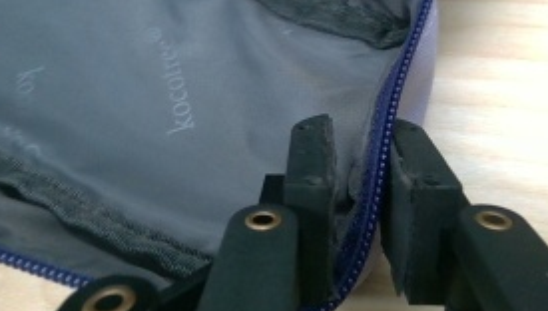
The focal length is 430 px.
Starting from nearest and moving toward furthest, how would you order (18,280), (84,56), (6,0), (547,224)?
(547,224)
(18,280)
(84,56)
(6,0)

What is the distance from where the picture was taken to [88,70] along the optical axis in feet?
0.503

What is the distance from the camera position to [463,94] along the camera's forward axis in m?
0.131

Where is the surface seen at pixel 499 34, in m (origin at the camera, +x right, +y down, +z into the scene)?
(0.075, -0.040, 0.135)

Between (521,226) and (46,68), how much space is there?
0.516 ft

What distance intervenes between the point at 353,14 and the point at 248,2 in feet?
0.131

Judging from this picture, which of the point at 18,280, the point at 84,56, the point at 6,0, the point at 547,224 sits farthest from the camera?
the point at 6,0

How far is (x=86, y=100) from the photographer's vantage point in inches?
5.77

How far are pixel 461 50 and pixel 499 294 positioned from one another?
104mm

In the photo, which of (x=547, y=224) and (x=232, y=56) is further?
(x=232, y=56)

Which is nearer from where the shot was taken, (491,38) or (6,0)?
(491,38)

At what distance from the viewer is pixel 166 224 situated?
116 mm

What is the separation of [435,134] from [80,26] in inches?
5.26

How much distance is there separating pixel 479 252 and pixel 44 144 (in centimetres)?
13.1

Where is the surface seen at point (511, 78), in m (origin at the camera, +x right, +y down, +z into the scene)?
(0.075, -0.024, 0.129)

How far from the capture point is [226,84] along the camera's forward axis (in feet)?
0.437

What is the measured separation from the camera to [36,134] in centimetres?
14.5

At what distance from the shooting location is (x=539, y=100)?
0.409 feet

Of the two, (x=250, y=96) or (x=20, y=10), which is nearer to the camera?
(x=250, y=96)

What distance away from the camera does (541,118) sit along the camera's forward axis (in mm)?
123

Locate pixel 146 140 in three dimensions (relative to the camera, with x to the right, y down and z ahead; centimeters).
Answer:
(-3.7, -0.5, 13.2)

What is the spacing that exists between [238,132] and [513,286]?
0.281ft

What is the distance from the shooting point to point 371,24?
12.7 centimetres
